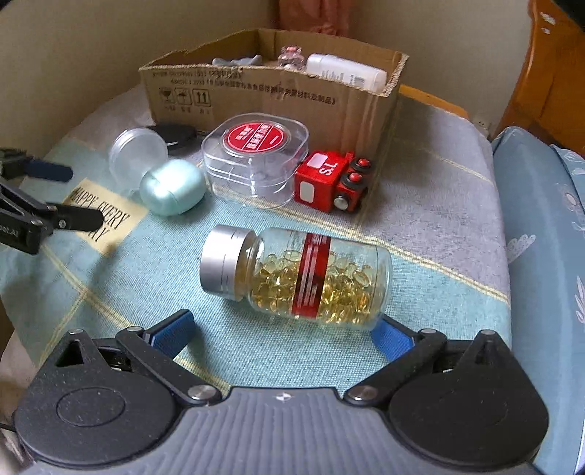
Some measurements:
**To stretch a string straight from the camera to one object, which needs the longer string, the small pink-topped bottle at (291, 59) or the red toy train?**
The small pink-topped bottle

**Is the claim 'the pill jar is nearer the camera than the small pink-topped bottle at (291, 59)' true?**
Yes

